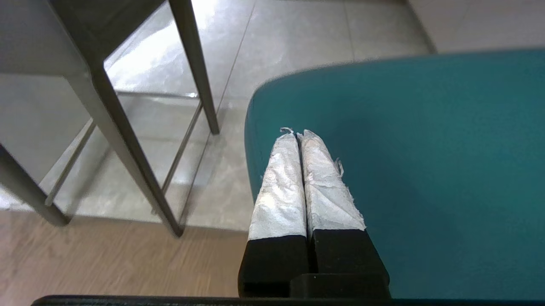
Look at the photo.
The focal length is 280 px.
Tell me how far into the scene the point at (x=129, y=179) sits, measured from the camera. Roughly 89.1 cm from the viewpoint.
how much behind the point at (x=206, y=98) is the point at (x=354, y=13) 82.6 cm farther.
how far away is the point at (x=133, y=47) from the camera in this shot Looks like 142.7 cm.
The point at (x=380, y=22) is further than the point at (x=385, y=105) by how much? Depth difference is 138.8 cm.
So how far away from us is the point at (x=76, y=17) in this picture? Maybe 33.9 cm.
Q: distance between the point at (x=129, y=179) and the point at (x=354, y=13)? They're about 159.8 cm apart.
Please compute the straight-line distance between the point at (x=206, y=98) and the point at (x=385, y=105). roughly 72.5 cm
